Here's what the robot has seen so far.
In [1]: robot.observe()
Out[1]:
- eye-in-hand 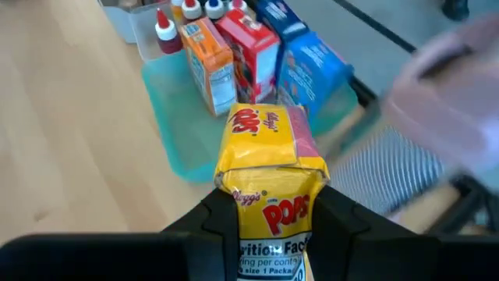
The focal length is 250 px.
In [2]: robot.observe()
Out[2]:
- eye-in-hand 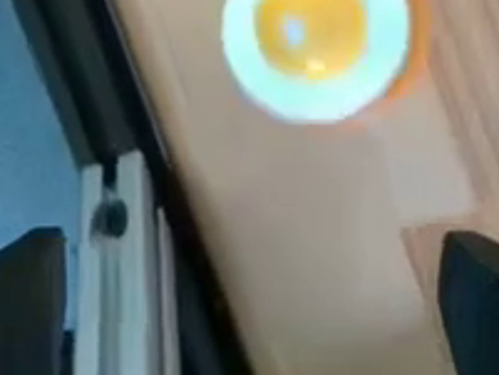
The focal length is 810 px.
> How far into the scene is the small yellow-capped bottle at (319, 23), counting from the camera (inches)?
8 inches.
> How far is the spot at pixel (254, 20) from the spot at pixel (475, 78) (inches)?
2 inches.
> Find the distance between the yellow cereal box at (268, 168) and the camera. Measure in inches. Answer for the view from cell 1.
3 inches.
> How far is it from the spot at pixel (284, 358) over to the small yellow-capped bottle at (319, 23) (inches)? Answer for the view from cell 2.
4 inches.
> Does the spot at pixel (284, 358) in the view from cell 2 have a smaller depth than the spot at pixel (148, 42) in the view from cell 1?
Yes.
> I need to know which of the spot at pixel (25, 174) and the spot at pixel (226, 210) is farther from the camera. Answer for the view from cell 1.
The spot at pixel (25, 174).
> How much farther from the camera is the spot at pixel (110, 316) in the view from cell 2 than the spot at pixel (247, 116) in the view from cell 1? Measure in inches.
4 inches.
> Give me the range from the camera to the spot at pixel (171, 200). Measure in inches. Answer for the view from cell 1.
13 inches.
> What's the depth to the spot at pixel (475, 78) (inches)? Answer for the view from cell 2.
8 inches.
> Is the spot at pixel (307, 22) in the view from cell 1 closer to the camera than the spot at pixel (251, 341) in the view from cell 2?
No.
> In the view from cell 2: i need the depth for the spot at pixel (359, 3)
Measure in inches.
8 inches.
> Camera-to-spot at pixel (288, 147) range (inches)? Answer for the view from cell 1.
3 inches.
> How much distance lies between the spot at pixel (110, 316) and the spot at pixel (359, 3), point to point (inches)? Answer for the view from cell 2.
4 inches.
